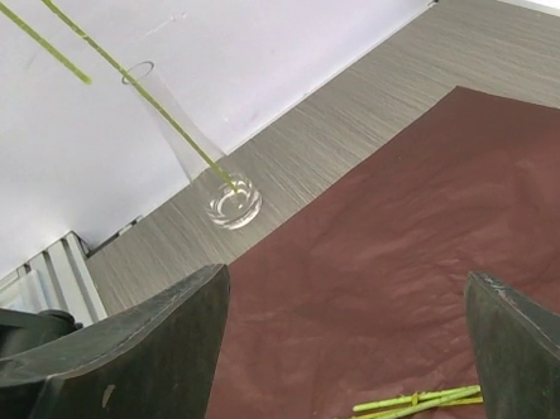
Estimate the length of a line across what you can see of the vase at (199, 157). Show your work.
Physical size ≈ 21.8 cm
Edges: (134, 65), (247, 224)
Apparent size = √((247 − 134)² + (224 − 65)²) = 195 px
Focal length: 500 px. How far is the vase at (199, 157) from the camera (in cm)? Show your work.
Distance from the camera = focal length × physical size ÷ apparent size = 500 × 21.8 ÷ 195 = 55.9 cm
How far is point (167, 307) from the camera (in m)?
0.108
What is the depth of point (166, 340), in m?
0.102
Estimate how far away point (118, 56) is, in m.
0.630
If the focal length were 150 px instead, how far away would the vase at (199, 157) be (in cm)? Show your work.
Distance from the camera = focal length × physical size ÷ apparent size = 150 × 21.8 ÷ 195 = 16.8 cm
